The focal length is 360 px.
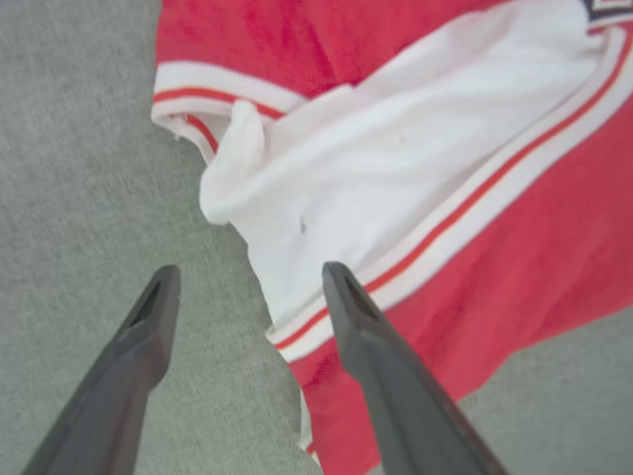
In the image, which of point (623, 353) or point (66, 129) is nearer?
point (66, 129)

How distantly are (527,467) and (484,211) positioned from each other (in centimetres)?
12.5

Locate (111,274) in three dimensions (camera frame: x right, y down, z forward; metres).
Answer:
(-0.079, 0.014, 0.128)

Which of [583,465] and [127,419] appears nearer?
[127,419]

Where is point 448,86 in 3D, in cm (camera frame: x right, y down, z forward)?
(4.3, -5.0, 12.4)

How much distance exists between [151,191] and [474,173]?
0.387 ft

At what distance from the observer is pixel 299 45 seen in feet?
0.40

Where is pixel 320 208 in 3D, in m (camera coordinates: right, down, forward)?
(0.001, -0.010, 0.127)

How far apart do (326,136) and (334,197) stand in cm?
2.2

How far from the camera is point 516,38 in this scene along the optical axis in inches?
5.08

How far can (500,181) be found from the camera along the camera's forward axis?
13.8 centimetres

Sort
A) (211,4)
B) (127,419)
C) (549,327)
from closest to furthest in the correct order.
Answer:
(127,419)
(211,4)
(549,327)

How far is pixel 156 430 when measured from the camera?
142 millimetres

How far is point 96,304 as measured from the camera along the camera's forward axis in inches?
5.10

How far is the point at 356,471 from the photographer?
0.16 meters

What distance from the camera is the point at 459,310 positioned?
14.8 centimetres

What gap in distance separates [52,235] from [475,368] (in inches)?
6.94

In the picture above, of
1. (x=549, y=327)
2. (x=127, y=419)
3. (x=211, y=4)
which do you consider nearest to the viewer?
(x=127, y=419)

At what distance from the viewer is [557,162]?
0.14 metres

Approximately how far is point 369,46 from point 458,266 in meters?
0.09

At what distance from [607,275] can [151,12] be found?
0.679 feet

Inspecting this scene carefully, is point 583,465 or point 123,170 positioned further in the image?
point 583,465

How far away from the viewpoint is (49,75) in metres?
0.12
